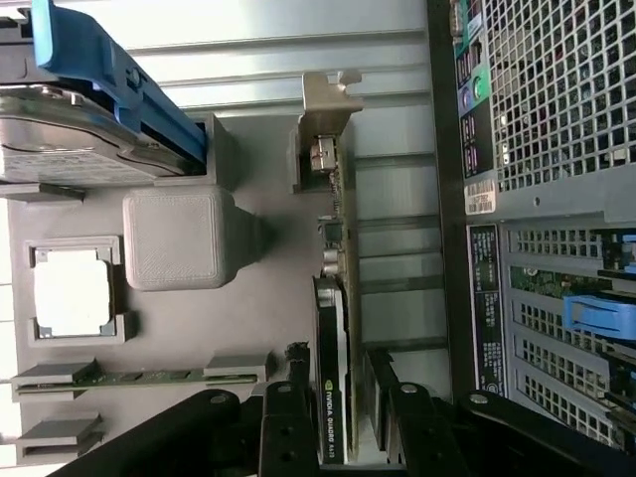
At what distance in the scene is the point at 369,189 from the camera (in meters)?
0.252

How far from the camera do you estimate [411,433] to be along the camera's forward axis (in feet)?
0.273

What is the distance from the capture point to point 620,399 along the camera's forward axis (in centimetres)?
12.4

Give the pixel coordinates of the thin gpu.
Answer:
(332, 337)

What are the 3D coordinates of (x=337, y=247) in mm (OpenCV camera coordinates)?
(9, 2, 177)

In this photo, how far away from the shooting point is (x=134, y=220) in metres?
0.105

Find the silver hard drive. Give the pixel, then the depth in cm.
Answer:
(69,149), 14.0 cm

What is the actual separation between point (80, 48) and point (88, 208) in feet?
0.576

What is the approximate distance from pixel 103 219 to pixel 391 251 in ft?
0.598

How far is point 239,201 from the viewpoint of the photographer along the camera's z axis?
246 mm

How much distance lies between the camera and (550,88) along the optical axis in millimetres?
151

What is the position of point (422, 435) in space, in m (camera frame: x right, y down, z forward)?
(0.022, 0.041, 0.082)

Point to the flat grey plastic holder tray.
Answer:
[263, 309]

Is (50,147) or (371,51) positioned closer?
(50,147)

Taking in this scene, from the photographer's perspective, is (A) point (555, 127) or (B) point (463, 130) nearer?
(A) point (555, 127)

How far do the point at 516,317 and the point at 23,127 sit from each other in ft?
0.795

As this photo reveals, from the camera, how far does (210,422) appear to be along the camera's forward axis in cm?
9.1

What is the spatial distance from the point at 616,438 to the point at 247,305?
0.615ft

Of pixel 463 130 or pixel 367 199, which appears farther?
pixel 367 199

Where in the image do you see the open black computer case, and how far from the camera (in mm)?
[556,98], 145 mm

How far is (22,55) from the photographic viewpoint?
95 mm
